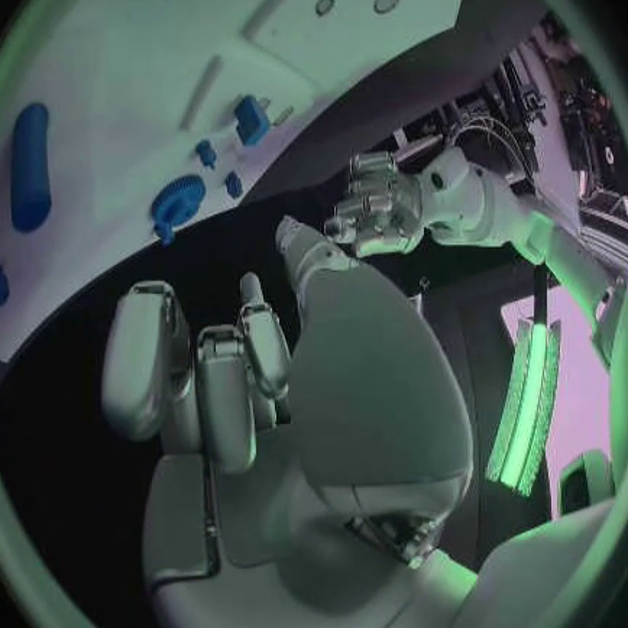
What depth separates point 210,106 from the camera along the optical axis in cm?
8.5

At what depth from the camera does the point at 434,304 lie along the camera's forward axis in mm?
2271

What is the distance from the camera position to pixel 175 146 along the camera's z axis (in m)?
0.10

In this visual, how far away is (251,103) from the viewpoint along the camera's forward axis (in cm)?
9.7

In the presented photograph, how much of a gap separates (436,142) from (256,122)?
1528 mm

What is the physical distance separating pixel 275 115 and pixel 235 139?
4.2 cm

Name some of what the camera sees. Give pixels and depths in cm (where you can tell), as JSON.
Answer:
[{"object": "board", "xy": [128, 48]}, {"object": "gear", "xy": [181, 200], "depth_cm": 14.7}]

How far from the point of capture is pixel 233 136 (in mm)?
140

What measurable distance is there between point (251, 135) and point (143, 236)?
170 mm

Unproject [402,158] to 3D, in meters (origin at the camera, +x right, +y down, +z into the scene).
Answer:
(0.657, -0.904, 1.165)

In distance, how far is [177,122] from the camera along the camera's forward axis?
82 mm

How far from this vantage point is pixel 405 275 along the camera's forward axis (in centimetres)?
257.6

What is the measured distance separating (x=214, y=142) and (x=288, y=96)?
0.232 feet

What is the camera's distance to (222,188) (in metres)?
0.22

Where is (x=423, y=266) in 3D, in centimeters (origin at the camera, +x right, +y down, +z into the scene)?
(153.7, -52.0, 246.7)
